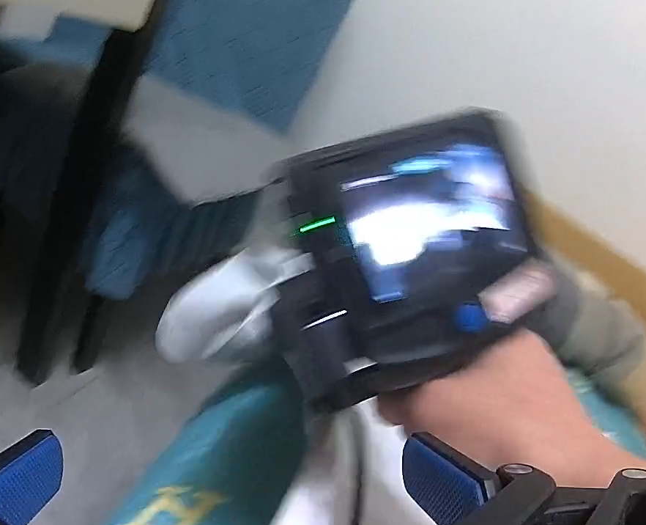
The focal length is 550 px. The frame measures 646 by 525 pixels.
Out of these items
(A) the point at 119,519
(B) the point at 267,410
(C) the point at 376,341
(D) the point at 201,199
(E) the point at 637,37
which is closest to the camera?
(C) the point at 376,341

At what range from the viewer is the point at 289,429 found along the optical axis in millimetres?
372

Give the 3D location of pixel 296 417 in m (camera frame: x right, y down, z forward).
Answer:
(-0.017, 0.112, 0.386)

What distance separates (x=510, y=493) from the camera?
89 mm

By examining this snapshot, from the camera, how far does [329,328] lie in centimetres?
20.1

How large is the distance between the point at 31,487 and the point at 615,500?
0.12m

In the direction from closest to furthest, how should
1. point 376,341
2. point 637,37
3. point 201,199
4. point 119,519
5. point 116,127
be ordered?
point 376,341 < point 119,519 < point 116,127 < point 201,199 < point 637,37

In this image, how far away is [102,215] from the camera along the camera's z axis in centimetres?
75.2

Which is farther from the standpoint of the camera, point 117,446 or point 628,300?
point 628,300

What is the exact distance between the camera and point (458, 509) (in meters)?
0.11

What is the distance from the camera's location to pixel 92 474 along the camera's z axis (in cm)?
70.1

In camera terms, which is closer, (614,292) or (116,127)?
(116,127)

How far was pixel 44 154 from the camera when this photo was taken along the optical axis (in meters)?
0.77

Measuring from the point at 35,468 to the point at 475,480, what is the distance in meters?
0.10

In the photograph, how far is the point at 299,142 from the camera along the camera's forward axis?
49.85 inches

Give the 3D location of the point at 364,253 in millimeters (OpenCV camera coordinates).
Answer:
(15, -3, 199)

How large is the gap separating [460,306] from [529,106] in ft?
3.53

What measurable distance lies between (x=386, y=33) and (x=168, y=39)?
487 mm

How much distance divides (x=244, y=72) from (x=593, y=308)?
2.552 feet

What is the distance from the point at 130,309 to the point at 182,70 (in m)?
0.52

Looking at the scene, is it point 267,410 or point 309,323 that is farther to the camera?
point 267,410

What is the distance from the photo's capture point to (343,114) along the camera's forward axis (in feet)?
4.04

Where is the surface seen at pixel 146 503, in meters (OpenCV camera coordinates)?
(-0.100, 0.140, 0.284)
